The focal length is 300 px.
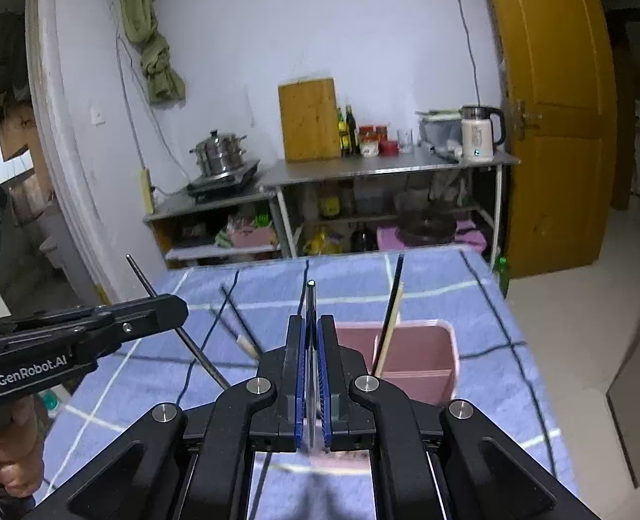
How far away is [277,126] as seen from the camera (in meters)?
1.565

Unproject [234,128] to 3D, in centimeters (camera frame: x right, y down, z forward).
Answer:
(-49.0, -75.9, 158.7)

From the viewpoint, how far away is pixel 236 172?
1364 mm

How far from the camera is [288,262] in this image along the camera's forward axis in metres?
0.676

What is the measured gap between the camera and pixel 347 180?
1567mm

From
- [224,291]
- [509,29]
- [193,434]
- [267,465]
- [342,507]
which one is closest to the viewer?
[193,434]

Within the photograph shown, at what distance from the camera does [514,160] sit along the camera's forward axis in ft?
3.511

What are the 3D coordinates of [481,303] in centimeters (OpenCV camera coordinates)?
(26.8, 7.4, 45.1)

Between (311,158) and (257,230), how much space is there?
511 mm

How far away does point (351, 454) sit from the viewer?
0.872ft

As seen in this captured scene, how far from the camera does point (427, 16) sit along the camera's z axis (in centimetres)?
115.1

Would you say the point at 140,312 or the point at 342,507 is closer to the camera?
the point at 140,312

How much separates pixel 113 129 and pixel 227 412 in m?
1.586

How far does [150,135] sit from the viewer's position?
4.568 feet

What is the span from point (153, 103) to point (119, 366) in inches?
62.39

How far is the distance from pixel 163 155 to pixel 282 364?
179.2 centimetres

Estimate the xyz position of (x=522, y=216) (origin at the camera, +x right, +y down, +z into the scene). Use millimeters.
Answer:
(1042, -211, 1297)

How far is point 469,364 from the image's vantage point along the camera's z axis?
36.3 centimetres

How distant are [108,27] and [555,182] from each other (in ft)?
8.031

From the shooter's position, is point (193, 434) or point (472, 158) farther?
point (472, 158)

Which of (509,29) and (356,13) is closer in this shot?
(509,29)

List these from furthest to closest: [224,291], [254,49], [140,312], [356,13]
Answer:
1. [254,49]
2. [356,13]
3. [224,291]
4. [140,312]

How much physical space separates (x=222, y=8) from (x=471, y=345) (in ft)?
6.262
